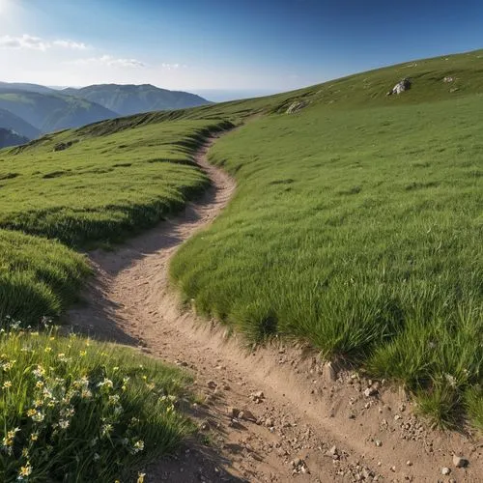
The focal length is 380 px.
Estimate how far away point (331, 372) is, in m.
6.12
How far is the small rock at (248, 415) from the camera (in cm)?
567.2
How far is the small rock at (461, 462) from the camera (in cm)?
458.2
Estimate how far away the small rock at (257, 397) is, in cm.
625.8
